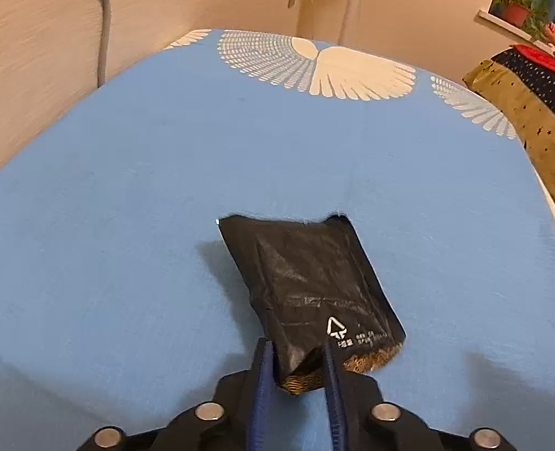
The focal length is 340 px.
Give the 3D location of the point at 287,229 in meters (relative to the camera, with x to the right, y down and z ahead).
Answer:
(0.005, 0.002, 0.158)

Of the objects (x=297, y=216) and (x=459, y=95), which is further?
(x=459, y=95)

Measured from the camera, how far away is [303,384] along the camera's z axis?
0.372 ft

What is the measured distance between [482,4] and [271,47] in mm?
1297

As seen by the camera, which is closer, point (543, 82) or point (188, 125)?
point (188, 125)

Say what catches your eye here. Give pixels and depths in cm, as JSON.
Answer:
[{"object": "black snack packet", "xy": [316, 285], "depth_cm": 13.7}, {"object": "blue tablecloth", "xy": [81, 236], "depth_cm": 16.5}]

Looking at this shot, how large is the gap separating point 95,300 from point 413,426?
142mm

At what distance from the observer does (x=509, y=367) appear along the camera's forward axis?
13.3 cm

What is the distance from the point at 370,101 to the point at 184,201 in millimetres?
242

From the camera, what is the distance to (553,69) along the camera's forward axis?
54.8cm

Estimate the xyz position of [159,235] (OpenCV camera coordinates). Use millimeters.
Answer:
(-64, 4, 173)

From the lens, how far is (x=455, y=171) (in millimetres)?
257

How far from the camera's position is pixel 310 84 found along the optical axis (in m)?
0.345

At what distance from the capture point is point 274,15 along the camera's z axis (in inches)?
35.62

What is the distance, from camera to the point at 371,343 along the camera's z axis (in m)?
0.124

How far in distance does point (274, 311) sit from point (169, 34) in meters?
0.429

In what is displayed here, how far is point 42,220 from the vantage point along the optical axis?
0.167 m

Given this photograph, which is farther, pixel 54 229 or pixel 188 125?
pixel 188 125
